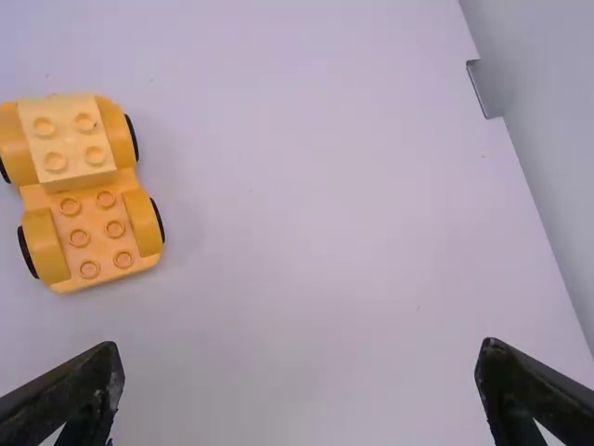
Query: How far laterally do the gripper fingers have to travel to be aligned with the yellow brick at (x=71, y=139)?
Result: Something like 10.4 centimeters left.
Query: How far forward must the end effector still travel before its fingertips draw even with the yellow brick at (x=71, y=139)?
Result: The yellow brick at (x=71, y=139) is 9.3 centimeters ahead.
